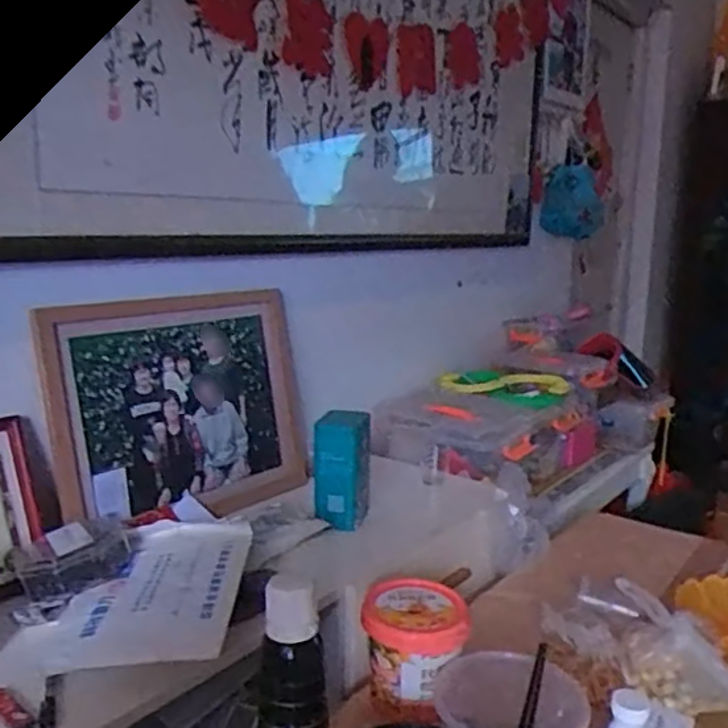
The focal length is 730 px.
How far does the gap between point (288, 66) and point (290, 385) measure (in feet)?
1.912

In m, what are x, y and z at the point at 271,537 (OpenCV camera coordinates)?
(-0.143, 0.268, 1.129)

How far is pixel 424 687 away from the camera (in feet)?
2.892

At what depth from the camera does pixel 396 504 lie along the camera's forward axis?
4.427 feet

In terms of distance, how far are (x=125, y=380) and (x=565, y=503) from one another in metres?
1.041

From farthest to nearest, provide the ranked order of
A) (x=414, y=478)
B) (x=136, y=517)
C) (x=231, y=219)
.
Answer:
(x=414, y=478), (x=231, y=219), (x=136, y=517)

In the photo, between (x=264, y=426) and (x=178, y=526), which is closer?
(x=178, y=526)

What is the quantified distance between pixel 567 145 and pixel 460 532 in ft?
4.303

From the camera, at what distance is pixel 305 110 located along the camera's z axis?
1.378 m

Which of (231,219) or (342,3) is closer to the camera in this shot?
(231,219)

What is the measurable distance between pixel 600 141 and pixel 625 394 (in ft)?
3.457

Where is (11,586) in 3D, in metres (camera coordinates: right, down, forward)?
(-0.463, 0.292, 0.961)

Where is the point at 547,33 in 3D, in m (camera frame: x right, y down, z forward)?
(0.491, -0.882, 1.954)

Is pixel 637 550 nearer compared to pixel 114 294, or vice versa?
pixel 114 294

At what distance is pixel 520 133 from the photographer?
1957 millimetres

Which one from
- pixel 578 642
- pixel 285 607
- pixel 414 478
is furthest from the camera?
pixel 414 478

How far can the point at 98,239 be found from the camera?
3.533 ft

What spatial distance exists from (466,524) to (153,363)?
571mm

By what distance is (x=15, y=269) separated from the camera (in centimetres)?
101.8

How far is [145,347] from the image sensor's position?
1166 mm

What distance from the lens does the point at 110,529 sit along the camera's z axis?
1.001m

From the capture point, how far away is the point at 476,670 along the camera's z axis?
33.97 inches

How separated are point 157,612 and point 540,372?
4.008 ft
